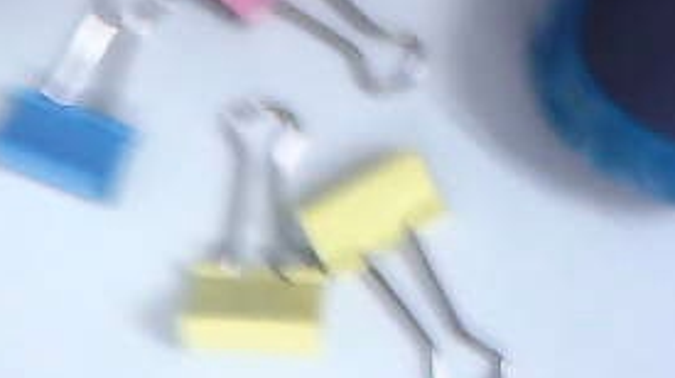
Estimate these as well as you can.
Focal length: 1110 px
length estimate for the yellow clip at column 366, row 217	26 mm
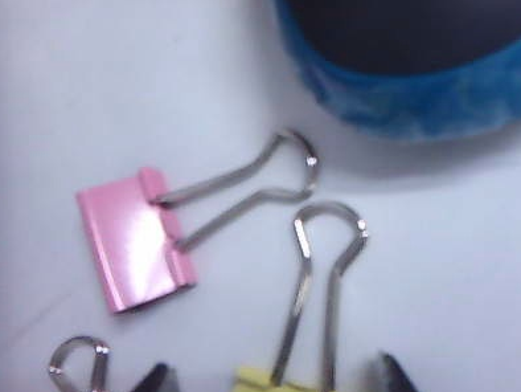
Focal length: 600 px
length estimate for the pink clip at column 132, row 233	25 mm
